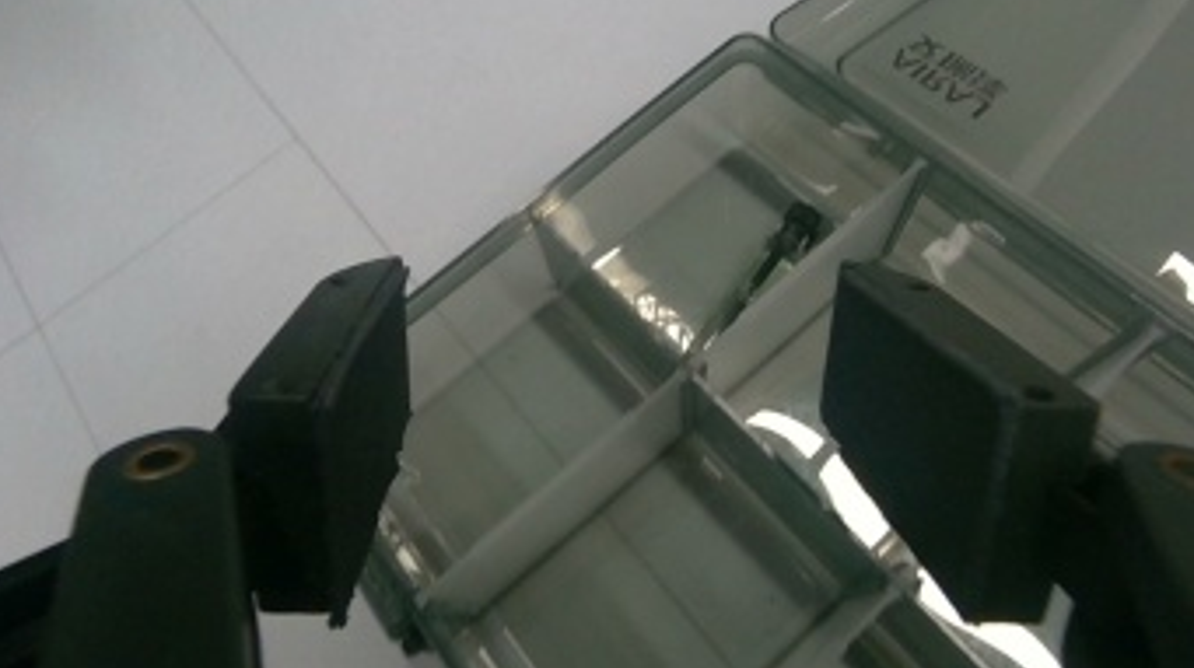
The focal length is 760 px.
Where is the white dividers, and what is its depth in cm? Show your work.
Location: (561, 498)
Edges: (436, 616), (680, 401)
Span in pixels = sqrt((680 - 436)^2 + (616 - 401)^2) = 325 px
True span ≈ 6.1 cm
Distance = focal length * true span / span in pixels = 760 * 6.1 / 325 = 14.3 cm
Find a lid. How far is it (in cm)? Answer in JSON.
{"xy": [1108, 54], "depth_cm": 19.6}
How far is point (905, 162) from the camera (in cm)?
15.9
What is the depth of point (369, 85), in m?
0.24
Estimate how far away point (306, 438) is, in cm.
6.9
